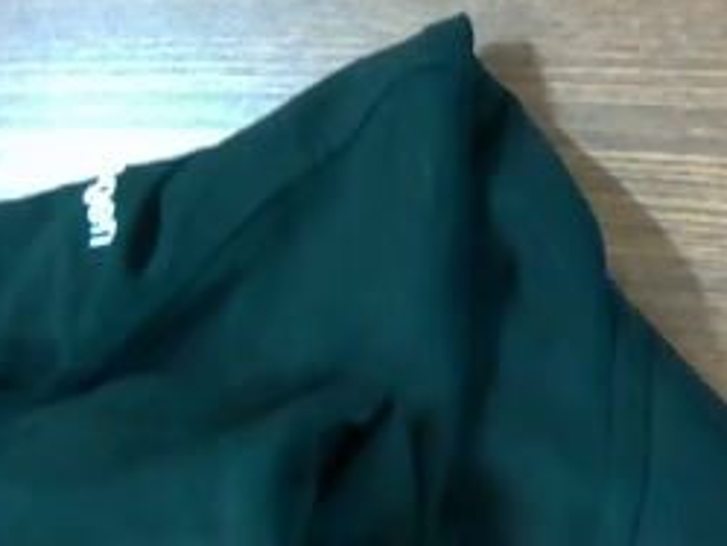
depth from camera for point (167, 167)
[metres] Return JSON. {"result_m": 0.299}
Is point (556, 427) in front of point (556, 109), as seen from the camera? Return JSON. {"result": true}
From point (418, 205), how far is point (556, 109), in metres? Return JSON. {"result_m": 0.056}
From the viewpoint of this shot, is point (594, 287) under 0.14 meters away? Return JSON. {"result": false}
